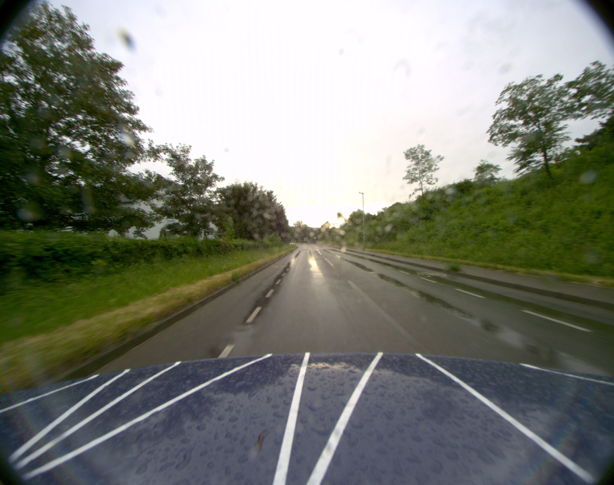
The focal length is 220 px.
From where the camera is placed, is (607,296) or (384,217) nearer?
(607,296)

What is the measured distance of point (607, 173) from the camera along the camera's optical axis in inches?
426

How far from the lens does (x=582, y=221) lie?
8529 mm

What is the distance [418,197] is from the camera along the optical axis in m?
28.9

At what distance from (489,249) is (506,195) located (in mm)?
9919

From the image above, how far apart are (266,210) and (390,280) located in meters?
26.9

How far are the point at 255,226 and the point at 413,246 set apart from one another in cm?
1913

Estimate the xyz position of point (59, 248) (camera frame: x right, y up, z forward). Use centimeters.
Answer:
(-698, -10, 605)

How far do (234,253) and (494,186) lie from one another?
89.5ft

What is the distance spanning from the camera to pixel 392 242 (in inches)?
999

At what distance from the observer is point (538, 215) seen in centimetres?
1086

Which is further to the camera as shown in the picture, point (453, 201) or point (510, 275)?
point (453, 201)

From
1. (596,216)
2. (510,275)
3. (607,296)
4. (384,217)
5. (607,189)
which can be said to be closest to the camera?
(607,296)

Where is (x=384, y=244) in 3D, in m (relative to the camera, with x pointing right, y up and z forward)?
(9.27, -0.02, 26.35)

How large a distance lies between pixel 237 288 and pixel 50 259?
511cm

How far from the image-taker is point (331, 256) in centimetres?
2231

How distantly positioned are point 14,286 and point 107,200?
6.31 m

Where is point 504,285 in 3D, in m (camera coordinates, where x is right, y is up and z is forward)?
(5.95, -1.24, 6.52)

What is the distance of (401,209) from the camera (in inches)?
1219

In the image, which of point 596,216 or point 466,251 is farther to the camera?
point 466,251

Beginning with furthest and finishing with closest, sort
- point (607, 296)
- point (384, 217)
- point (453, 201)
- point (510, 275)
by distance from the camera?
point (384, 217) > point (453, 201) > point (510, 275) > point (607, 296)

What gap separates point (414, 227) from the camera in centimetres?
2390

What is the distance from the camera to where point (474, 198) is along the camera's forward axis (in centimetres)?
2046
